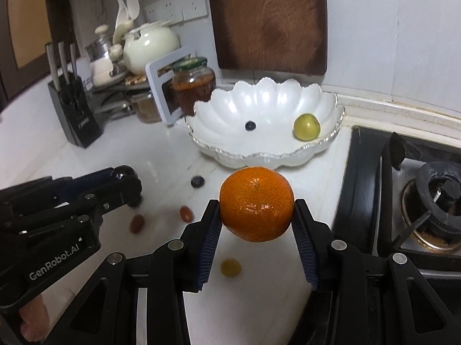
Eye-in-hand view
Taking the white scalloped bowl at pixel <273, 105> as reference, does the blueberry at pixel <197, 181> lie to the right or left of it in the picture?
left
The white scalloped bowl at pixel <273, 105> is fixed. To meet it, should the blueberry at pixel <197, 181> go farther from the camera or closer to the camera? Reply with one of those two words.
farther
Keeping the blueberry at pixel <197, 181> where it is, which way must the green fruit at pixel <306, 125> be moved to reach it, right or left?
left
From this view, does the orange fruit at pixel <256, 197> appear wider than 8.2 cm? Return a boolean.
false
Toward the orange fruit at pixel <256, 197>: does the blueberry at pixel <197, 181> go closer to the camera or farther from the camera?
closer
